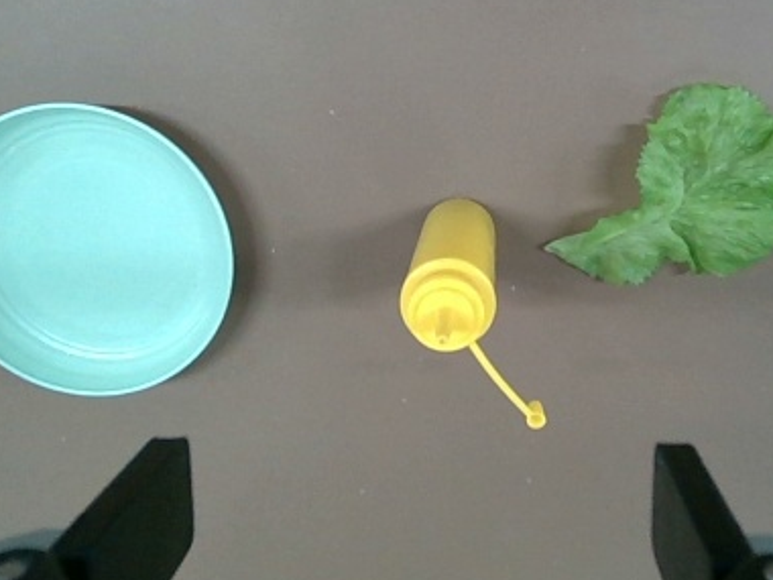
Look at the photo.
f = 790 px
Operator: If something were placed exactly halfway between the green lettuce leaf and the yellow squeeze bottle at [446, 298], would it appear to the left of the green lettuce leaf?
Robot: Yes
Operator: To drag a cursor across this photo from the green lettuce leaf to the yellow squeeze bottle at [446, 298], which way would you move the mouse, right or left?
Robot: Left
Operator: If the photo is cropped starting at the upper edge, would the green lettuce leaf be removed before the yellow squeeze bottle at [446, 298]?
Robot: Yes
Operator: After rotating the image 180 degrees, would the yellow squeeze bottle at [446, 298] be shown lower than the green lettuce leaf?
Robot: No
